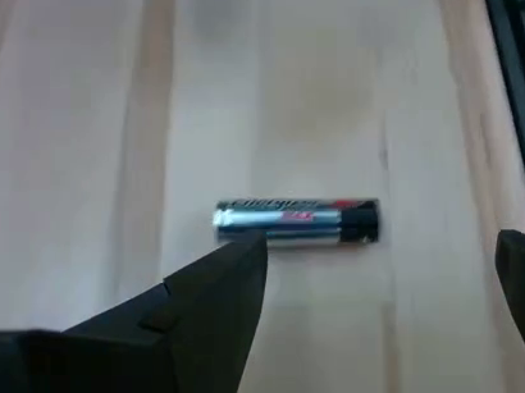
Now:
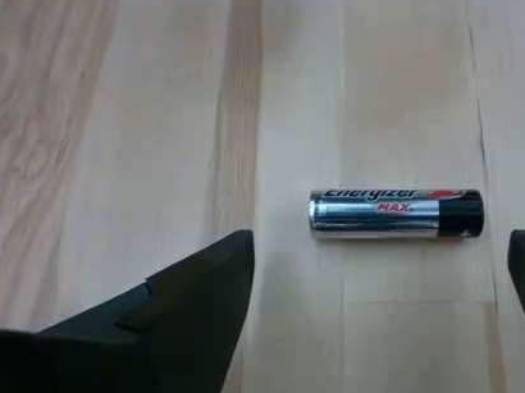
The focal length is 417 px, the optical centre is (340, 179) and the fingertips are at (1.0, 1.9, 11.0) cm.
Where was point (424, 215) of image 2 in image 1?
[326, 223]
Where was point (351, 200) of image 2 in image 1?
[257, 209]
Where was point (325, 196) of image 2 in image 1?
[232, 205]
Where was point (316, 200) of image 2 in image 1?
[224, 209]
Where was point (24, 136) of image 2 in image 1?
out of view
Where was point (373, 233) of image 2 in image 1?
[277, 241]
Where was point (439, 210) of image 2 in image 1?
[341, 218]
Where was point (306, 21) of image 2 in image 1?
[221, 29]
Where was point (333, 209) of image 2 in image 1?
[240, 218]
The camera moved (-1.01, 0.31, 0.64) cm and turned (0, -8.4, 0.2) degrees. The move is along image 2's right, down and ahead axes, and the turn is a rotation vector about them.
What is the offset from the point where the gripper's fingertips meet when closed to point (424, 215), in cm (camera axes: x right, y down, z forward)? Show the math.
Same point in image 1: (326, 223)
Lens distortion: small
With the camera's turn undone = (326, 223) rotated by (0, 8.4, -0.2) degrees = (387, 223)
Shift in x = 387 - 424 = -37 px
Pixels from centre = 387 - 340 = 47 px
Depth = (focal length * move right - pixels from centre * move ahead) / shift = (417 * (-1.01) - 47 * 0.64) / (-37) = (-421.17 - 30.08) / (-37) = -451.25 / (-37) = 12.2 cm
Right of the camera = (x - centre x) * depth / focal length = (424 - 340) * 12.2 / 417 = 2.5 cm
Down from the camera = (y - centre y) * depth / focal length = (215 - 179) * 12.2 / 417 = 1.1 cm
From the fingertips = (right, down, depth) - fingertips = (2.5, 1.1, 12.2) - (1.0, 1.9, 11.0) = (1.5, -0.8, 1.2) cm
Would the fingertips close on that exact spot? maybe
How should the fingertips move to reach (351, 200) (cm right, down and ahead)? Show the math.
Same point in image 1: (257, 209)
Lens distortion: small
With the camera's turn undone = (257, 209) rotated by (0, 8.4, -0.2) degrees = (319, 209)
Shift in x = 319 - 351 = -32 px
Pixels from centre = 319 - 340 = -21 px
Depth = (focal length * move right - pixels from centre * move ahead) / shift = (417 * (-1.01) - (-21) * 0.64) / (-32) = (-421.17 - (-13.44)) / (-32) = -407.73 / (-32) = 12.7 cm
Right of the camera = (x - centre x) * depth / focal length = (351 - 340) * 12.7 / 417 = 0.3 cm
Down from the camera = (y - centre y) * depth / focal length = (200 - 179) * 12.7 / 417 = 0.6 cm
From the fingertips = (right, down, depth) - fingertips = (0.3, 0.6, 12.7) - (1.0, 1.9, 11.0) = (-0.7, -1.3, 1.7) cm
Would the fingertips close on that exact spot? no
